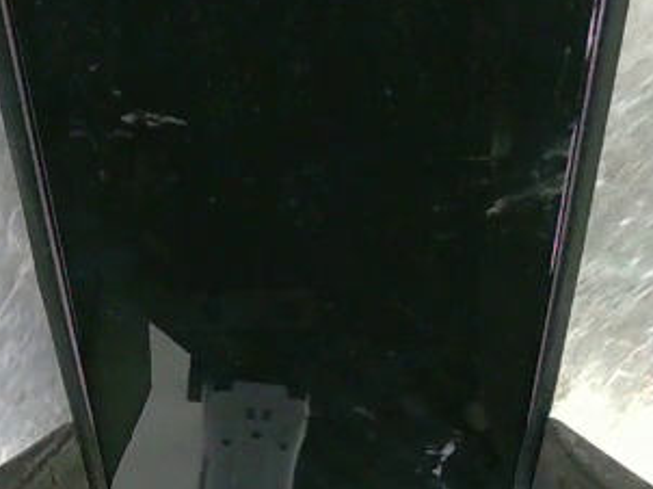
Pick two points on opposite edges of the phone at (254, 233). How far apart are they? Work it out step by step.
Actual span ≈ 7.5 cm
Edge pixels: (31, 233), (582, 233)
Span in the image = 582 - 31 = 551 px
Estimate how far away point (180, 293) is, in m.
0.120
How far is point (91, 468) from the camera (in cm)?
13.7
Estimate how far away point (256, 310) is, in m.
0.122
